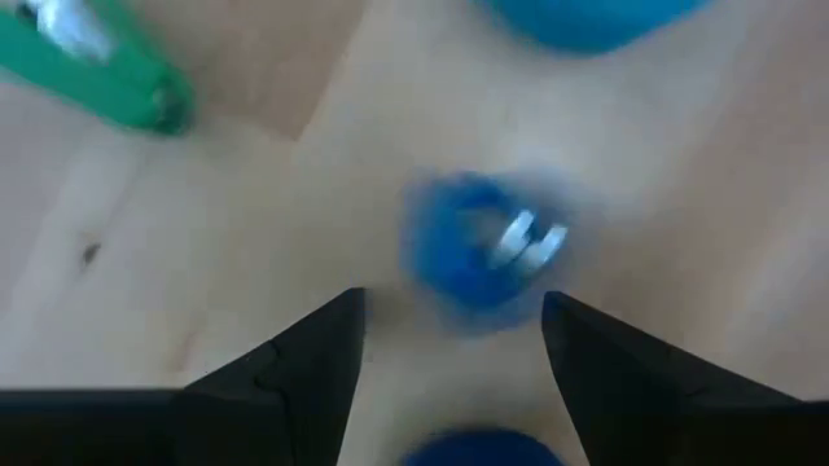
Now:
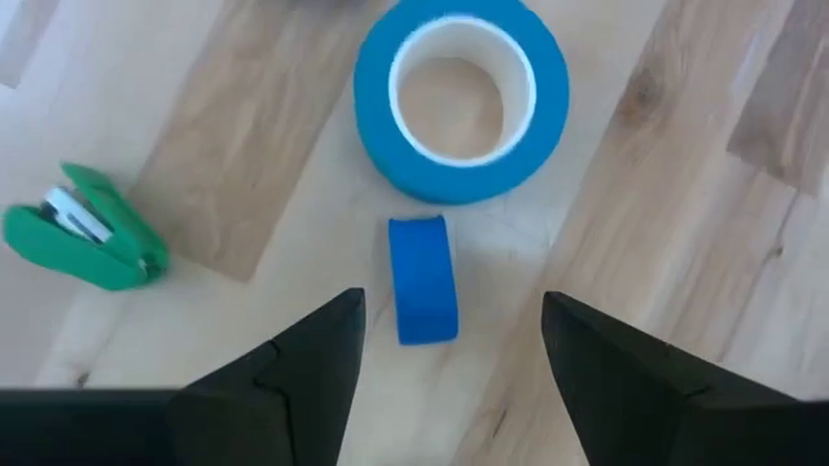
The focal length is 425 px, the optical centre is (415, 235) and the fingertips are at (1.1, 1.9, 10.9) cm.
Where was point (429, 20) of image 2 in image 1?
out of view
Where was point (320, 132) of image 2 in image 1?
out of view
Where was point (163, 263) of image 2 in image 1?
[187, 100]
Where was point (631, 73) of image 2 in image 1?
out of view
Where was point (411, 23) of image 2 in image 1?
out of view
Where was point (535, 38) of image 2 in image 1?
out of view
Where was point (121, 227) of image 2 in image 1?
[128, 36]
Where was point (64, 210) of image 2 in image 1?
[49, 13]
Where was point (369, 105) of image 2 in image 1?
out of view
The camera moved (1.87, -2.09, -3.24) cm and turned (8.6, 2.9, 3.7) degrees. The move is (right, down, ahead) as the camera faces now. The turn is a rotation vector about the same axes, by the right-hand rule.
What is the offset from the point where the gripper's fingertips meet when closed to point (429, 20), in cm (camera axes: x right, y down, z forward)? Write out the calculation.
Match in image 1: out of view, so can't triangulate
Estimated depth: about 11.6 cm
Right of the camera = (x - centre x) * depth / focal length = (429 - 415) * 11.6 / 425 = 0.4 cm
Down from the camera = (y - centre y) * depth / focal length = (20 - 235) * 11.6 / 425 = -5.9 cm
Offset = (right, down, depth) - fingertips = (0.4, -5.9, 11.6) - (1.1, 1.9, 10.9) = (-0.7, -7.8, 0.7) cm
Would closing now pinch that exact spot? no
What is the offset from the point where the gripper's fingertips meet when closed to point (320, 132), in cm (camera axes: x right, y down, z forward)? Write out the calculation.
Match in image 1: out of view, so can't triangulate
Estimated depth: about 13.9 cm
Right of the camera = (x - centre x) * depth / focal length = (320 - 415) * 13.9 / 425 = -3.1 cm
Down from the camera = (y - centre y) * depth / focal length = (132 - 235) * 13.9 / 425 = -3.4 cm
Offset = (right, down, depth) - fingertips = (-3.1, -3.4, 13.9) - (1.1, 1.9, 10.9) = (-4.2, -5.3, 3.0) cm
Would closing now pinch that exact spot? no
